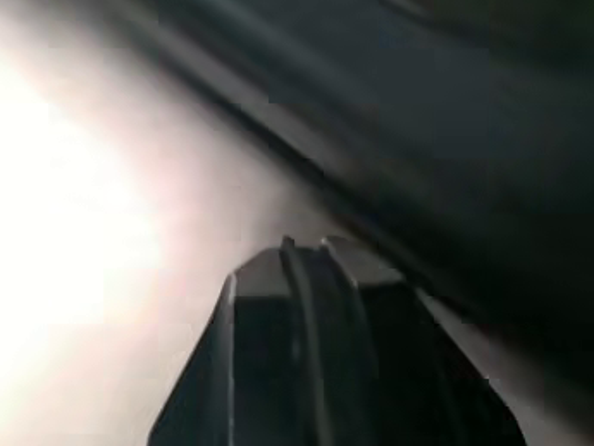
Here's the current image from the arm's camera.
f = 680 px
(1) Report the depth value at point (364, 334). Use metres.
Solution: About 0.069 metres from the camera.
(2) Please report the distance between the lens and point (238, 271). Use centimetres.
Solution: About 7.9 centimetres.
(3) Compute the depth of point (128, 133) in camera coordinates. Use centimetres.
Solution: 11.1 centimetres or so.
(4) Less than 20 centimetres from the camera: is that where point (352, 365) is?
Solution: Yes
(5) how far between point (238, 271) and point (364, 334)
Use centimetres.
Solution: 1.7 centimetres
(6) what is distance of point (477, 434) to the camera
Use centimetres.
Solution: I'd estimate 6.4 centimetres.
